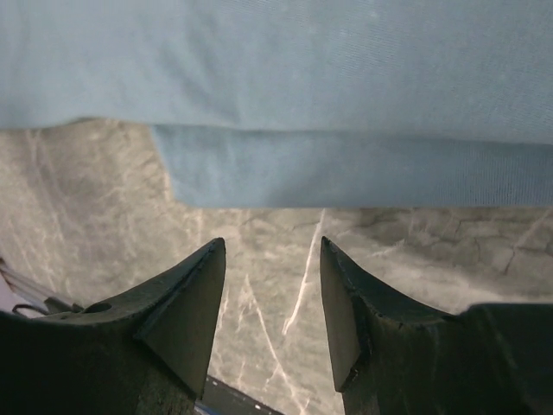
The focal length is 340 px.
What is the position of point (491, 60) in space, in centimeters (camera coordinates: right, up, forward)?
(6.3, 4.4, 10.2)

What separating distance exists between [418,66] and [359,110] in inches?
0.99

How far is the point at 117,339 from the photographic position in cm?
5.5

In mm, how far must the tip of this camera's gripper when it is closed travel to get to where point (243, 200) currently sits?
41

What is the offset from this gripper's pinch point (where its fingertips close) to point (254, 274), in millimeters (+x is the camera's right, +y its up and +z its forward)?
(-13, -25, 66)

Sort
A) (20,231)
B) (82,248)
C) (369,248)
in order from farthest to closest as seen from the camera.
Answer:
(20,231), (82,248), (369,248)

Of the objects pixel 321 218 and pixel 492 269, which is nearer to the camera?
pixel 492 269

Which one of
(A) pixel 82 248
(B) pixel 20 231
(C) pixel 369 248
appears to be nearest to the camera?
(C) pixel 369 248

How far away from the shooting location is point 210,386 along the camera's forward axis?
33.6 centimetres

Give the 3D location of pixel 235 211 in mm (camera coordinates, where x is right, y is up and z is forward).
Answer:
(-28, -3, 197)

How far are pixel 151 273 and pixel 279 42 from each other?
23.1cm

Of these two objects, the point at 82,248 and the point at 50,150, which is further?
the point at 82,248

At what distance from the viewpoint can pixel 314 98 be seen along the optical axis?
0.14 meters

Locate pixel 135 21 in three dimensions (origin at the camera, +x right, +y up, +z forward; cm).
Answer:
(-7.5, 9.3, 16.9)

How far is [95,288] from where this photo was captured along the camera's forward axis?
0.39 m

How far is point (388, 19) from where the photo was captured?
0.363 ft

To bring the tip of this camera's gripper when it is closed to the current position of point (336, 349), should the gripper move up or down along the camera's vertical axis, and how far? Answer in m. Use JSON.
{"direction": "down", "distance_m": 0.024}

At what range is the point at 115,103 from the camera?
20.8 cm

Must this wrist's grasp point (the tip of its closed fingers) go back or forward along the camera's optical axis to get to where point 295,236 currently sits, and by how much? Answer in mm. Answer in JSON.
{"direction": "forward", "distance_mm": 31}

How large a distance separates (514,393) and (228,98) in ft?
0.48

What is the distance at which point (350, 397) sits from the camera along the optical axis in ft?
0.27

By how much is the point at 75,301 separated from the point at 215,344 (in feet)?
0.95

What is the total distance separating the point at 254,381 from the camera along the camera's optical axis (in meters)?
0.28

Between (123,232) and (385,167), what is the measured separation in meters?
0.23

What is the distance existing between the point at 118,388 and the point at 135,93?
172 mm

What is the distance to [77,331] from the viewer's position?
0.148 feet

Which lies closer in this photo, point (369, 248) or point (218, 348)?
point (369, 248)
